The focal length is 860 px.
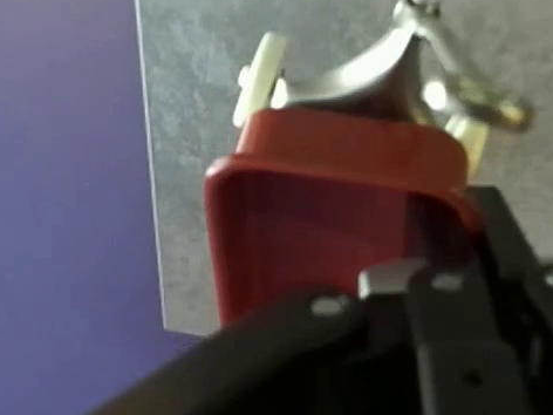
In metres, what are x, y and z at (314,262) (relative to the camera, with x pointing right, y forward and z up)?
(0.008, 0.170, -0.011)

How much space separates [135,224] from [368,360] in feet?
0.95

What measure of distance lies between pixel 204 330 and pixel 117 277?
0.219 ft

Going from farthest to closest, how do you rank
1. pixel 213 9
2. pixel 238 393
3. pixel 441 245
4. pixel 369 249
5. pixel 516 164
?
pixel 516 164, pixel 213 9, pixel 369 249, pixel 441 245, pixel 238 393

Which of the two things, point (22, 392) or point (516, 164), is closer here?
point (516, 164)

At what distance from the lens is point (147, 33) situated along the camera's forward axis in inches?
8.86

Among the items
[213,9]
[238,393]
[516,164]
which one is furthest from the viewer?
[516,164]

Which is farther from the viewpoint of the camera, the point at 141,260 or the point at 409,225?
the point at 141,260

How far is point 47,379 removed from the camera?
35.7 cm

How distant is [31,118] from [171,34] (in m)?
0.24

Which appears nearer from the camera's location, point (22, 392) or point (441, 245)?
point (441, 245)

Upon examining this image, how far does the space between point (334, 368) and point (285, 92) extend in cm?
6.5

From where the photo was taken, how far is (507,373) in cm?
9.9

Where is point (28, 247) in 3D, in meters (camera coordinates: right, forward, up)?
(-0.112, 0.394, -0.018)

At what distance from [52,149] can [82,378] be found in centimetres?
12.7

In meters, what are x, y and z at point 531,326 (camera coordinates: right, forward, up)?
(0.036, 0.123, -0.017)

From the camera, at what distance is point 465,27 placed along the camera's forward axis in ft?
0.67

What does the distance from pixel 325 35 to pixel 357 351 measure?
4.47 inches

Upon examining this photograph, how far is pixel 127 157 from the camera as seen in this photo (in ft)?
1.40

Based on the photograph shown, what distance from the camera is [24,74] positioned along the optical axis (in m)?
0.46

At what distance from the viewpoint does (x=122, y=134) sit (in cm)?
43.5

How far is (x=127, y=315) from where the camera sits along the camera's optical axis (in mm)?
373

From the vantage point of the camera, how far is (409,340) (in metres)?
0.12
